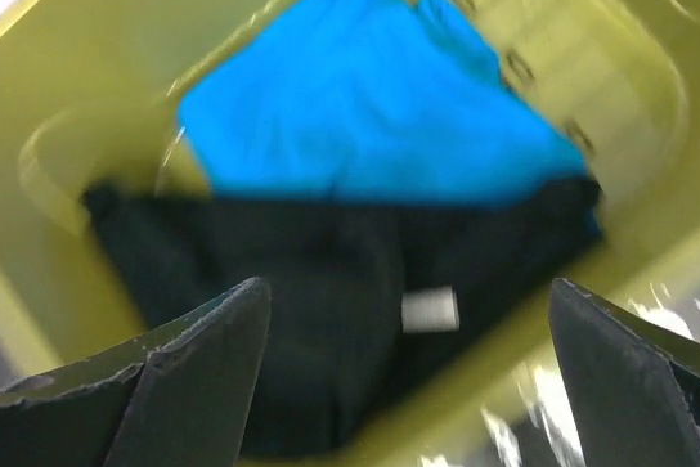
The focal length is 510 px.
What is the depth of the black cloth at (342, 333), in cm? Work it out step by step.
True size ≈ 13.8 cm
Opposite edges: (341, 204), (344, 442)
Size in pixels = √((344 - 341)² + (442 - 204)²) = 238 px
Depth = focal length · true size / size in pixels = 510 · 13.8 / 238 = 29.6 cm
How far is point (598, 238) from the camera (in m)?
0.294
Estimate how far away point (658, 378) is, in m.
0.083
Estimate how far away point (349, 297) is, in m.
0.287
